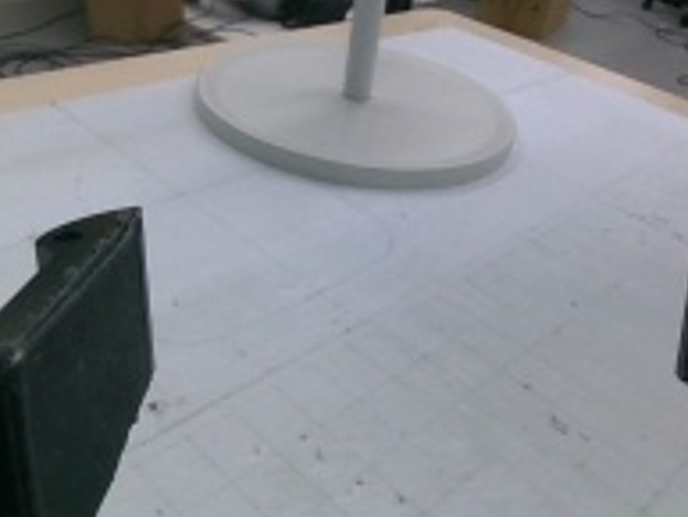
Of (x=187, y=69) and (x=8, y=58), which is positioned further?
(x=8, y=58)

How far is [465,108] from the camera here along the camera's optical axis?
0.509 meters

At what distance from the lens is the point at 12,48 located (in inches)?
84.12

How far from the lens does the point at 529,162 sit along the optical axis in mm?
479

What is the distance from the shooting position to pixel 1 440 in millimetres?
66

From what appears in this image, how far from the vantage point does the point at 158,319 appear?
30.5cm

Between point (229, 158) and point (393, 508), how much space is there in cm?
23.7

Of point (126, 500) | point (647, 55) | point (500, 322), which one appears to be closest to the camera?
point (126, 500)

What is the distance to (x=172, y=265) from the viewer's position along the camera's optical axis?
0.336m

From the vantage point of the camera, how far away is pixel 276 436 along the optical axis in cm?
26.3

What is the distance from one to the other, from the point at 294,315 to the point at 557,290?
5.04 inches

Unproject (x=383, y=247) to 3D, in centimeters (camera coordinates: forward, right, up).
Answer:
(37.3, 1.9, 0.6)

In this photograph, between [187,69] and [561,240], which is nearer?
[561,240]

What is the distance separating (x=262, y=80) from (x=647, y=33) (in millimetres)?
3197

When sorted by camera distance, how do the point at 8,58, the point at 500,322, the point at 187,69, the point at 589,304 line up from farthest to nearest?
1. the point at 8,58
2. the point at 187,69
3. the point at 589,304
4. the point at 500,322

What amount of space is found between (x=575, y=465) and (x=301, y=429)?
9.6 centimetres

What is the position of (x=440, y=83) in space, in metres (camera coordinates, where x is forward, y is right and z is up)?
(0.541, 0.068, 0.124)

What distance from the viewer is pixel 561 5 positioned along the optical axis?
308.1 centimetres

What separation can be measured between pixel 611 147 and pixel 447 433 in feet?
1.023

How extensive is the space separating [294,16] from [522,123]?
2138 mm

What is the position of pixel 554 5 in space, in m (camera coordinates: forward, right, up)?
(3.009, 0.833, 1.004)

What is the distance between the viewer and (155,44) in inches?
89.61

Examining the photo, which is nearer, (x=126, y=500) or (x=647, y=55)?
(x=126, y=500)
